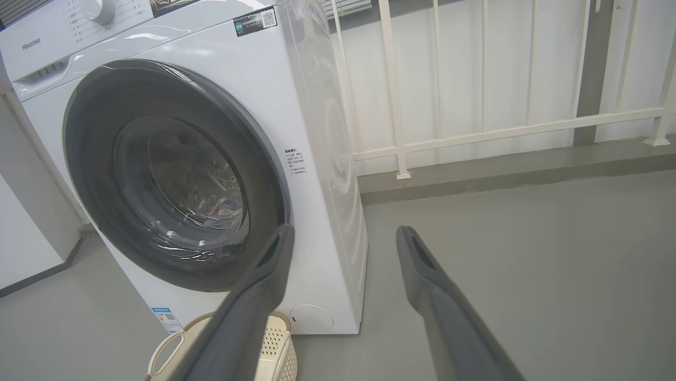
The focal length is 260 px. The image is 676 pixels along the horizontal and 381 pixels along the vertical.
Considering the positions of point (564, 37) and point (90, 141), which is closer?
point (90, 141)

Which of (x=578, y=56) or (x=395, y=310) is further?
(x=578, y=56)

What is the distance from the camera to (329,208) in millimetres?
485

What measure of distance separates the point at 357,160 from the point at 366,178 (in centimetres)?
15.9

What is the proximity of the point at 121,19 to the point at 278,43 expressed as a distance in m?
0.269

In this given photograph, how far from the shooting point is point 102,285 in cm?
106.9

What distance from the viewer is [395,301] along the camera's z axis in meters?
0.673

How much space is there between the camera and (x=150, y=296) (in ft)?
2.158

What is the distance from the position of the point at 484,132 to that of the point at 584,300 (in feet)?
2.615

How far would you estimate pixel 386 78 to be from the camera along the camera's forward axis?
1.128 metres

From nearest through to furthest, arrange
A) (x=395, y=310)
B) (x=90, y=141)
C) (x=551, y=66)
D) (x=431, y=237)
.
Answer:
1. (x=90, y=141)
2. (x=395, y=310)
3. (x=431, y=237)
4. (x=551, y=66)

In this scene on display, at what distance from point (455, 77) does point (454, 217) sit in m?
0.607

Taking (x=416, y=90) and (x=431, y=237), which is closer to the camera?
(x=431, y=237)

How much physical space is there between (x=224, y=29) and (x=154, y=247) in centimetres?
47.1

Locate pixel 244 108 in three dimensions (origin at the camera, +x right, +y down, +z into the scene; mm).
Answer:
(-148, -132, 418)

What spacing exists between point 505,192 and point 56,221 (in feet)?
7.702

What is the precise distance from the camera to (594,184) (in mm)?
954

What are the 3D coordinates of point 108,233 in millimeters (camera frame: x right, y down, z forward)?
(-493, 95, 544)

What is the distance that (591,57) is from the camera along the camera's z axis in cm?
99.4

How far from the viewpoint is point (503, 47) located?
1035 millimetres

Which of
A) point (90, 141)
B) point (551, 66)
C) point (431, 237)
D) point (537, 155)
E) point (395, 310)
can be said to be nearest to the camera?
point (90, 141)

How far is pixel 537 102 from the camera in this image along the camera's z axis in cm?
110.0

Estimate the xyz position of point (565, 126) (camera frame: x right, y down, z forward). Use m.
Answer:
(0.998, -0.273, 1.091)
